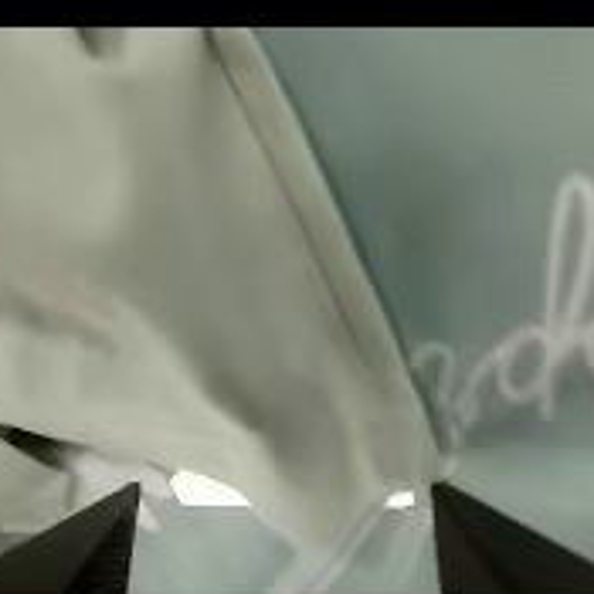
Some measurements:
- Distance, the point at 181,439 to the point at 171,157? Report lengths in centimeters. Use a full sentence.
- The distance of the point at 181,439 from the point at 171,157 is about 8.6 centimeters.
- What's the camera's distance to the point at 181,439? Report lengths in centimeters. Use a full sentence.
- From the viewpoint of this photo, the point at 181,439 is 23.1 centimeters away.
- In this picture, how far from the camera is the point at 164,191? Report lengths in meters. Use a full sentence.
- The z-distance from the camera to the point at 164,191 is 0.200 meters.
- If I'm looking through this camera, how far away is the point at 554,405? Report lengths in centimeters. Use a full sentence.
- The point at 554,405 is at a depth of 16.8 centimeters.
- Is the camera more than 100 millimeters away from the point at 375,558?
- Yes
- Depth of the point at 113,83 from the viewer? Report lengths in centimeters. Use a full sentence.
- The point at 113,83 lies at roughly 19.3 centimeters from the camera.
